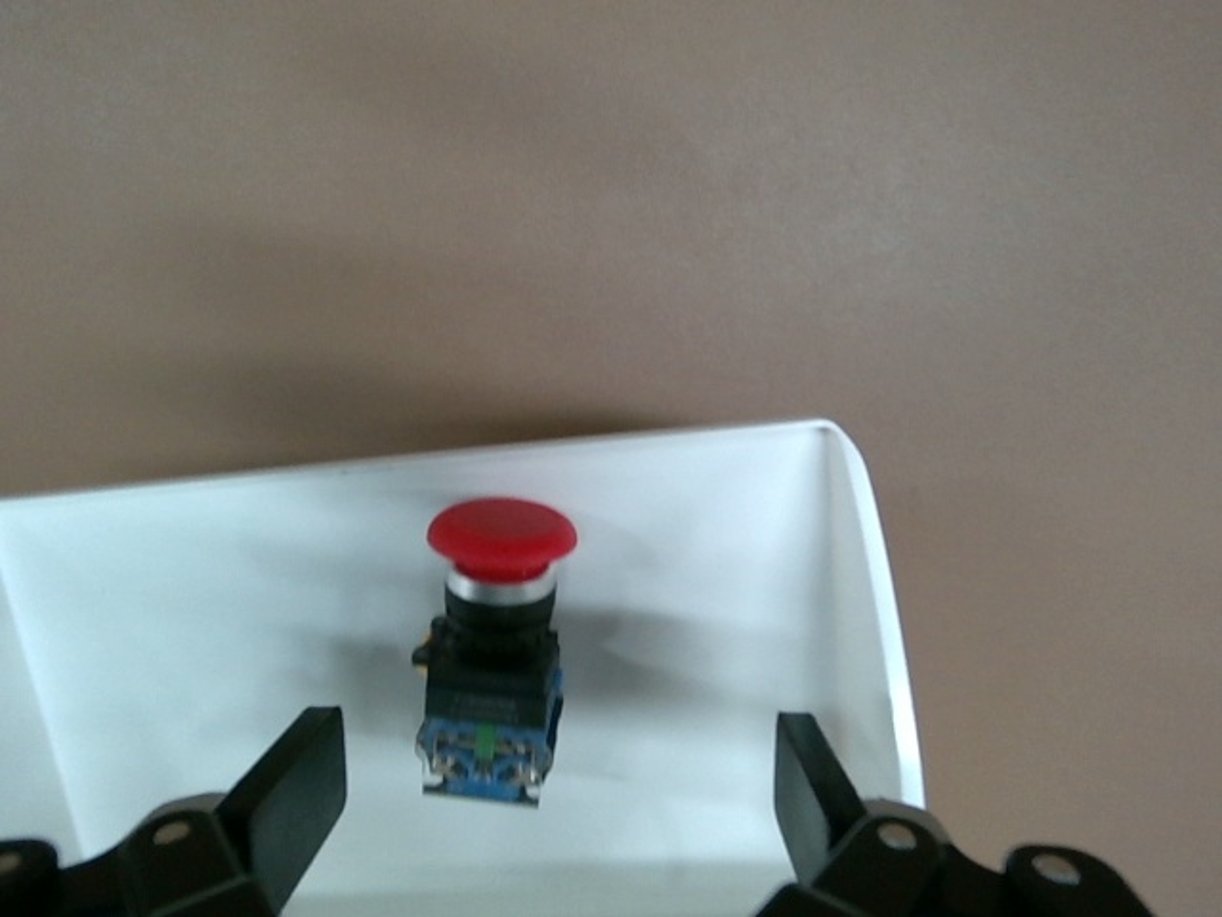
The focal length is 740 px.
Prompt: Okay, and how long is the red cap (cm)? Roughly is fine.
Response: About 4 centimetres.

